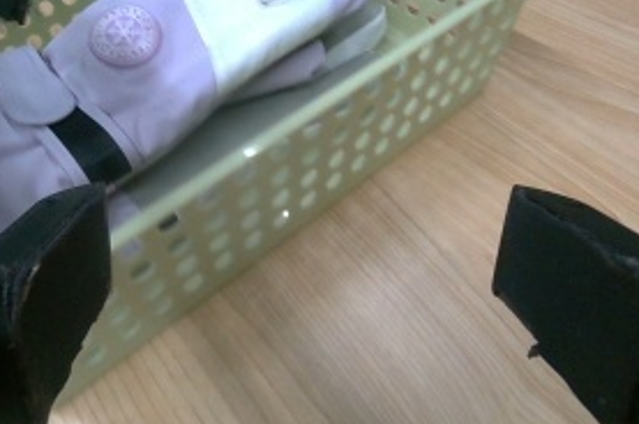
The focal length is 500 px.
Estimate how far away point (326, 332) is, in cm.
20.3
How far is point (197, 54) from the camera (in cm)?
21.4
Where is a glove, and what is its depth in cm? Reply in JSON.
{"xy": [204, 21], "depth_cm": 21.9}
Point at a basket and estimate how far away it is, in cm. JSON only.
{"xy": [282, 150], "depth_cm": 17.2}
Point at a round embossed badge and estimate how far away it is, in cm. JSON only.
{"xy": [125, 33], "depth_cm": 20.6}
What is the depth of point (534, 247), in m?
0.085
